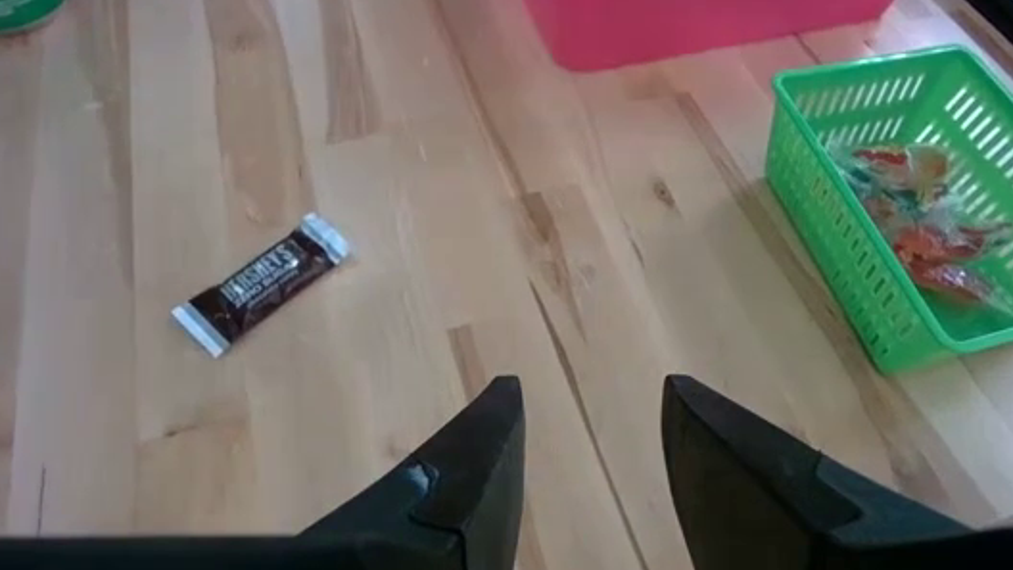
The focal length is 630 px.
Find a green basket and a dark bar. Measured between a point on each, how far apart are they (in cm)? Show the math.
Green basket: at (954, 212), depth ≈ 31.0 cm
Dark bar: at (261, 283), depth ≈ 28.1 cm
Offset in the image plane ≈ 33.4 cm
Depth offset = 31.0 - 28.1 = 2.9 cm
Distance = √(offset in the image plane² + depth offset²) = √(33.4² + 2.9²) = 33.5 cm
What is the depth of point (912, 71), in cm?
31.3
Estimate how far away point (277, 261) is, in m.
0.29
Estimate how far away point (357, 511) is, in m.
0.06
